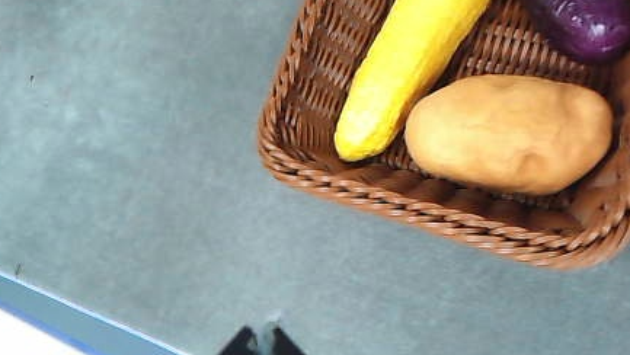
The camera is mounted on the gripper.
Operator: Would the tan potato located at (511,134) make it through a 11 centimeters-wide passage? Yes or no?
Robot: yes
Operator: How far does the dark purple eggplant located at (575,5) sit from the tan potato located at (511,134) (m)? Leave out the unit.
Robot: 0.075
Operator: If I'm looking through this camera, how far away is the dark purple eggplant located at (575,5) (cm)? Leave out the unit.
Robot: 31.6
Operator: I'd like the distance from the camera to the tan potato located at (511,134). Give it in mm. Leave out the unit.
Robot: 300
